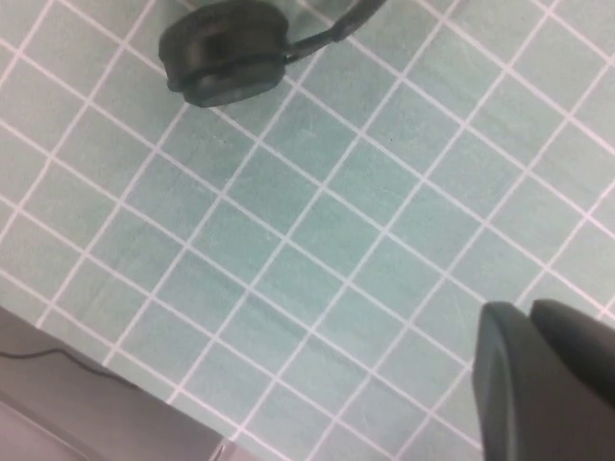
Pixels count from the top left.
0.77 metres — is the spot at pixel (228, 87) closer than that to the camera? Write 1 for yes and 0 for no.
1

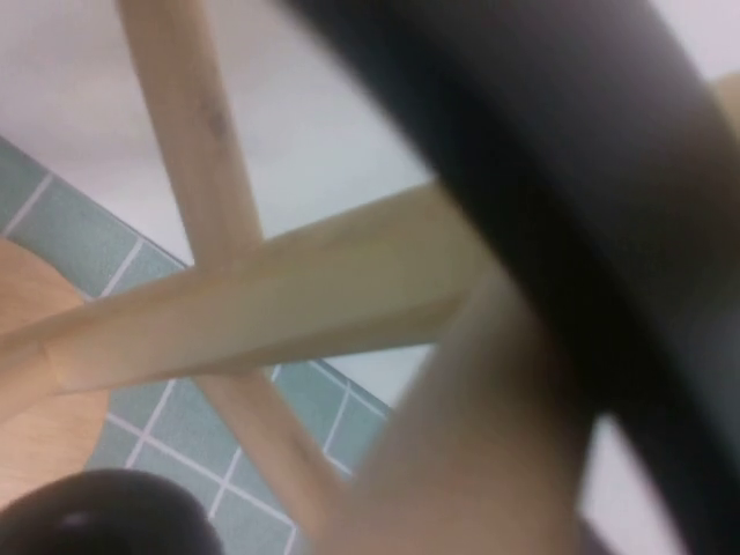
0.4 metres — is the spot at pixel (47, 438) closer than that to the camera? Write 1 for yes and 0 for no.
1

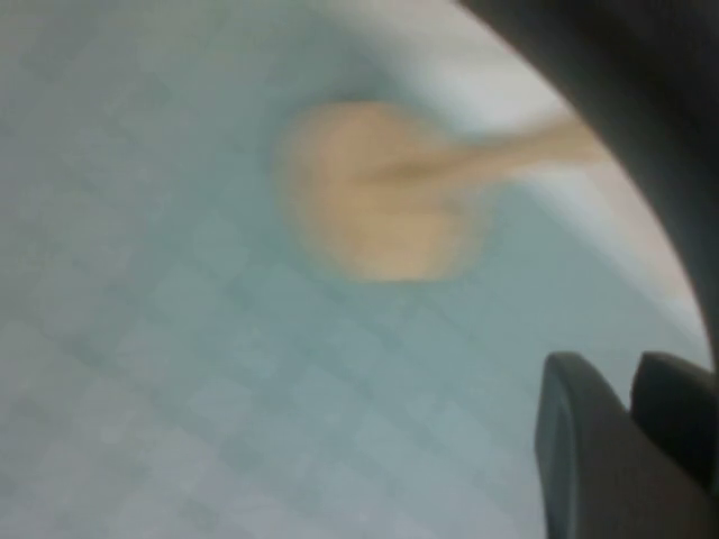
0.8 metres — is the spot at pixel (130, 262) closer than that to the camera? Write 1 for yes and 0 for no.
1

